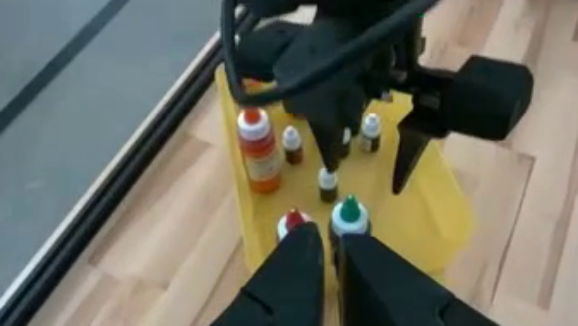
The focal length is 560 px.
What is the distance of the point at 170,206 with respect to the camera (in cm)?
55.9

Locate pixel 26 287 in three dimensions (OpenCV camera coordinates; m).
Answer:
(-0.239, 0.113, 0.504)

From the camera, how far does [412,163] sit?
14.68 inches

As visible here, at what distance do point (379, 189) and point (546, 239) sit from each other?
157mm

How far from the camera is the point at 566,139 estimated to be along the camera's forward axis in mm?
565

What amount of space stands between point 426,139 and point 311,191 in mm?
217

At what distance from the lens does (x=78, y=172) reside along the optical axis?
1680 mm

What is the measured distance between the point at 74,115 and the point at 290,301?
1.897 m

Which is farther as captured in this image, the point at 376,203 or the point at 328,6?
the point at 376,203

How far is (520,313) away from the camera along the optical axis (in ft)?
1.535

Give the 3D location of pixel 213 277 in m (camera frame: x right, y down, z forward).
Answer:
(-0.069, 0.104, 0.510)

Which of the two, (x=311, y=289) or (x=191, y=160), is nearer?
(x=311, y=289)

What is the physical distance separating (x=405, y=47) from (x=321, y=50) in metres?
0.059

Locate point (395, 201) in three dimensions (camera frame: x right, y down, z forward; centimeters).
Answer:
(10.3, 3.7, 53.9)

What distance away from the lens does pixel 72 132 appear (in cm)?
178.2

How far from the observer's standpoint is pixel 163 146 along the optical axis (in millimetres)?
604

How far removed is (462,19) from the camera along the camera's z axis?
0.681 metres

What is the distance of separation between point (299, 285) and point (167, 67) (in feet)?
6.288

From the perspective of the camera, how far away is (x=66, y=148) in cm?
174.3

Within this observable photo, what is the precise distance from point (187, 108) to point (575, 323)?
43.4 cm

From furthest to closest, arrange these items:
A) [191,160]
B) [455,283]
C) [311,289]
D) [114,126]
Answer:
[114,126], [191,160], [455,283], [311,289]

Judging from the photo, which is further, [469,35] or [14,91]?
[14,91]

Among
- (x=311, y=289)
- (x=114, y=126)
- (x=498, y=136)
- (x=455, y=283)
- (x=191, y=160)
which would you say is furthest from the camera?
(x=114, y=126)
